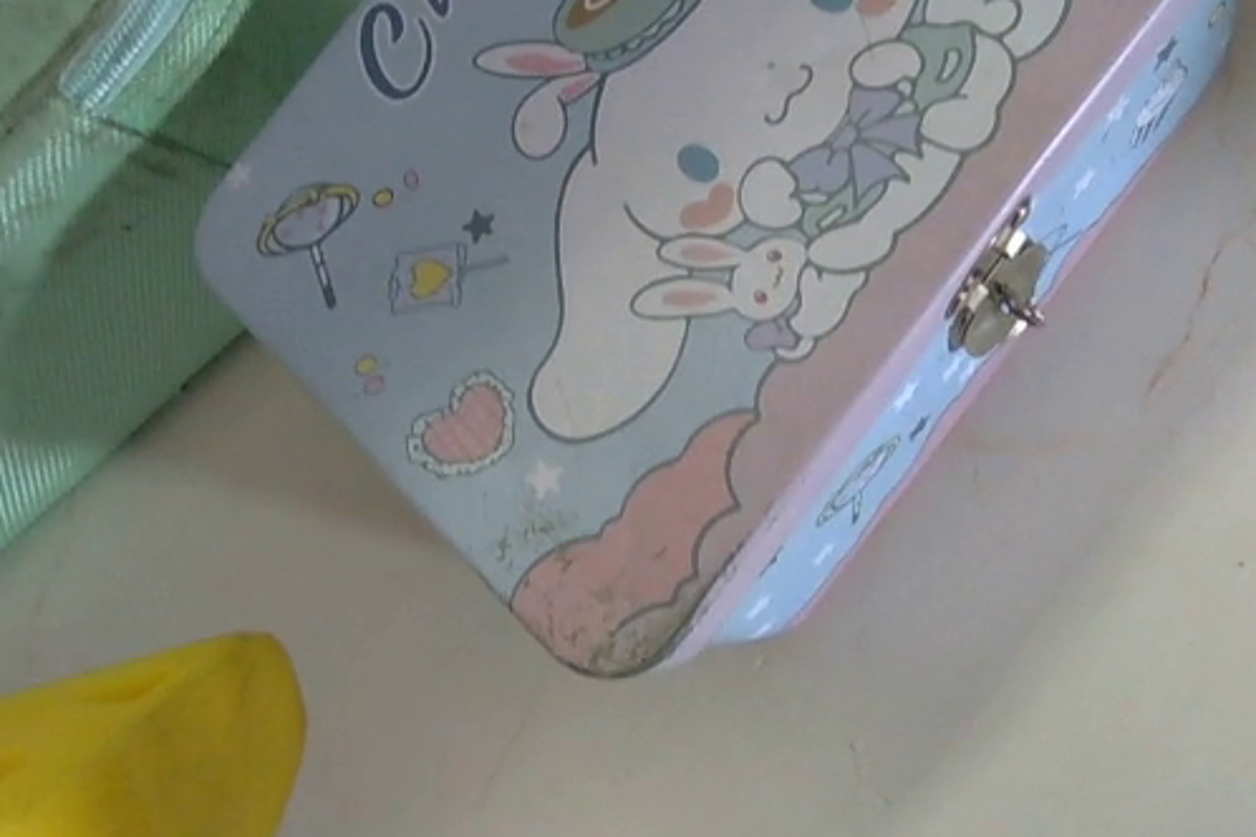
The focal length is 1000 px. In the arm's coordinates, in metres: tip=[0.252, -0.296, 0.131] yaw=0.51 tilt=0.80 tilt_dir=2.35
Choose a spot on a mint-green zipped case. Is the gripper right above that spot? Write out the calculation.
Mint-green zipped case: pixel (71, 89)
Going straight down, the gripper lands at: (952, 656)
Gap right in the image ≈ -0.157 m
Gap up in the image ≈ 0.110 m
Image right, in the arm's axes = (cos(yaw), sin(yaw)) = (cos(0.51), sin(0.51)) = (0.873, 0.488)
Image up, in the arm's axes = (-sin(yaw), cos(yaw)) = (-0.488, 0.873)
Move = gap right * image right + gap up * image up = -0.157 * (0.873, 0.488) + 0.110 * (-0.488, 0.873) = (-0.191, 0.019) m
New position = tip + move = (0.252, -0.296) + (-0.191, 0.019) = (0.061, -0.277) m
Distance to move = sqrt((-0.191)^2 + 0.019^2) = 0.192 m
Lined up (within 0.02 m)? 0.192 >= 0.02, so no
